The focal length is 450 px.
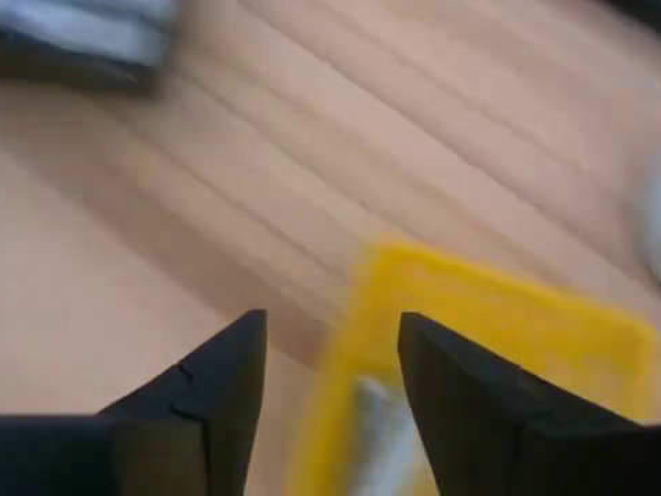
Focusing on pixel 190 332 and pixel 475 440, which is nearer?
pixel 475 440

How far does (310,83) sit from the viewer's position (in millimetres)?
243

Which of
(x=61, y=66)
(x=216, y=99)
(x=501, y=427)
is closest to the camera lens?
(x=501, y=427)

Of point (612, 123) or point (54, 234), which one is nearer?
point (54, 234)

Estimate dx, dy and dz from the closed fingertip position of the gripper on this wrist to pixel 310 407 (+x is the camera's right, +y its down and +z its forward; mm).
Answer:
(-12, 55, 98)

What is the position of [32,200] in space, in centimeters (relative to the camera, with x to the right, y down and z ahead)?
(-15.1, -2.4, 21.5)

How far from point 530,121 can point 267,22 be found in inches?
6.07

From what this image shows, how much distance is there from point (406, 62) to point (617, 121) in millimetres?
119

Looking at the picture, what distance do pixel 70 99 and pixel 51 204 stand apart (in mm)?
58

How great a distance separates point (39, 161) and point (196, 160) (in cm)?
8.1

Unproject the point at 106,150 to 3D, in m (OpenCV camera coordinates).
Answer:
(-0.116, -0.050, 0.224)

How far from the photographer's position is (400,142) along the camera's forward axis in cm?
24.0

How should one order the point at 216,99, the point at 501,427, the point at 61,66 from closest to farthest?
the point at 501,427, the point at 61,66, the point at 216,99

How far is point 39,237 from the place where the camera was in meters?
0.211

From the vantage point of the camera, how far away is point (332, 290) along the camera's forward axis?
22.0 centimetres

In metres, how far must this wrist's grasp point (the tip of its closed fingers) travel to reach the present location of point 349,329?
0.106

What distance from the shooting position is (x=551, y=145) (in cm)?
24.8

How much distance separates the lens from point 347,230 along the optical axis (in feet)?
0.745

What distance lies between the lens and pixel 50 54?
0.622ft

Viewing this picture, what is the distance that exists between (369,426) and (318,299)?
0.062m

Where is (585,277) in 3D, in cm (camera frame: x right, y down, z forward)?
(12.7, 1.5, 23.3)

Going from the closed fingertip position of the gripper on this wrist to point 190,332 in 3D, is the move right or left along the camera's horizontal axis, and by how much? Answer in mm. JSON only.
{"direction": "left", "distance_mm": 69}

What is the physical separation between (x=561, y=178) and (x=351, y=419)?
0.165 meters

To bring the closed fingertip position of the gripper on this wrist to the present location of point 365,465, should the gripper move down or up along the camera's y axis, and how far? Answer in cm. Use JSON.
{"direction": "down", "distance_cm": 7.9}

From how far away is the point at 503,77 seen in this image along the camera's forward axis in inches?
10.00

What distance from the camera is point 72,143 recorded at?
0.223 metres
